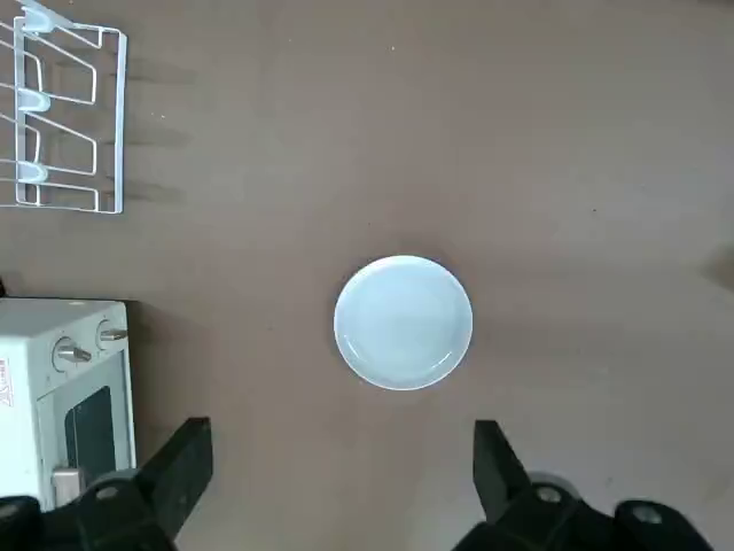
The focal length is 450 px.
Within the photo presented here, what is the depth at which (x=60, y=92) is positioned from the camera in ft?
1.865

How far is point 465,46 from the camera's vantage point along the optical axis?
0.559m

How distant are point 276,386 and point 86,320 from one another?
0.824 feet

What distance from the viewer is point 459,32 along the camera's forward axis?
0.556 m

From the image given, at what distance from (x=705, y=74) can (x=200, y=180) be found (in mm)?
665

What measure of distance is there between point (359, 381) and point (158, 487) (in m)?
0.529

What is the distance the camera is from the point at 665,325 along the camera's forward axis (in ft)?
2.012

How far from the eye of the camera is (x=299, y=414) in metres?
0.635

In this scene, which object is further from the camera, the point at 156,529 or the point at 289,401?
the point at 289,401

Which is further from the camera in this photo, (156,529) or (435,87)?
(435,87)

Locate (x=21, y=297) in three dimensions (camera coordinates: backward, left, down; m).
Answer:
(-0.598, 0.472, 0.022)

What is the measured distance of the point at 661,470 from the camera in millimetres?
646

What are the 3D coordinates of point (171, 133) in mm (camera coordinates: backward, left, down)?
(-576, 257, -193)

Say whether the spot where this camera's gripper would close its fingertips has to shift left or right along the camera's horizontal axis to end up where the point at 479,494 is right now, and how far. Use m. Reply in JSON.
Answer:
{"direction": "right", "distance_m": 0.041}

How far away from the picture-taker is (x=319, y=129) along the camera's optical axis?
0.575m

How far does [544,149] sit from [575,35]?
0.144 meters

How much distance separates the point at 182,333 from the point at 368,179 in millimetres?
332

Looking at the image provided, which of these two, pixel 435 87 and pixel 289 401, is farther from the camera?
pixel 289 401

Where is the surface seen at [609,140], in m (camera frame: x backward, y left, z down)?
(-0.575, -0.314, -0.184)

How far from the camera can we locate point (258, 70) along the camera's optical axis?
56.4cm

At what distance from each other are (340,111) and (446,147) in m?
0.145

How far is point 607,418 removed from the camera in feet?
2.081

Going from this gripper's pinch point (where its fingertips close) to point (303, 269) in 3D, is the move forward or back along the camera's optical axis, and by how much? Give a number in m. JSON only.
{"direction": "forward", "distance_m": 0.447}

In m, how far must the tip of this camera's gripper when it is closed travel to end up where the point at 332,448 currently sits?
0.524

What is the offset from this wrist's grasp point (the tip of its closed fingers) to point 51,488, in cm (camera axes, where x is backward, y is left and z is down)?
(-29.1, 31.4, 15.9)

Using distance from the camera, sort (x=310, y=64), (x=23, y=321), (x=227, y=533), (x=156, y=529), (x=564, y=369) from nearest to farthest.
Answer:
(x=156, y=529) → (x=23, y=321) → (x=310, y=64) → (x=564, y=369) → (x=227, y=533)

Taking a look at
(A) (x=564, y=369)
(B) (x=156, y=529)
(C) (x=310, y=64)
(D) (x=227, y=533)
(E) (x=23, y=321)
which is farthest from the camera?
(D) (x=227, y=533)
